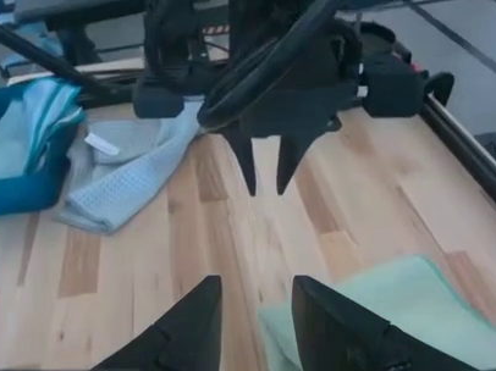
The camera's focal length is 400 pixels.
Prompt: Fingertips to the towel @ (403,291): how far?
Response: 354 millimeters

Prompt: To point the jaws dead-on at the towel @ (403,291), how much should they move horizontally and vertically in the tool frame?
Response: 181 millimeters right, 155 millimeters down

